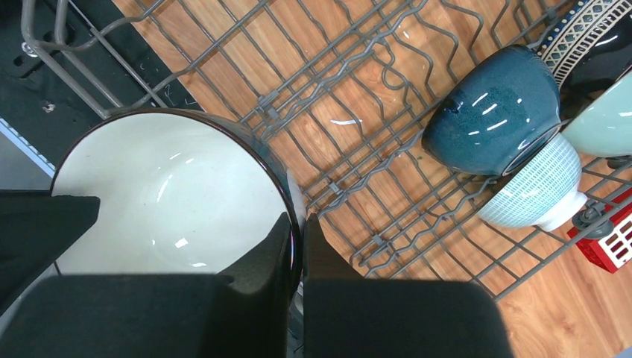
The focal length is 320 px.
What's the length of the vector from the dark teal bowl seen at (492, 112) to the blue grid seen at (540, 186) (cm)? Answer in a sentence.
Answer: The Euclidean distance from the dark teal bowl seen at (492, 112) to the blue grid seen at (540, 186) measures 9 centimeters.
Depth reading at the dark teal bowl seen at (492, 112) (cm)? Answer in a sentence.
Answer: The image puts the dark teal bowl seen at (492, 112) at a depth of 25 centimeters.
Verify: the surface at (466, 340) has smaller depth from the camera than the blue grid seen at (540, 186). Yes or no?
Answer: yes
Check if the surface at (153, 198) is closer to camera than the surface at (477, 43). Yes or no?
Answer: yes
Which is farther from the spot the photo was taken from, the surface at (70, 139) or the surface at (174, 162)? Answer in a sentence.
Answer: Comparing the surface at (174, 162) and the surface at (70, 139), the more distant object is the surface at (70, 139).
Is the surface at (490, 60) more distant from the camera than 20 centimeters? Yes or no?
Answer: yes
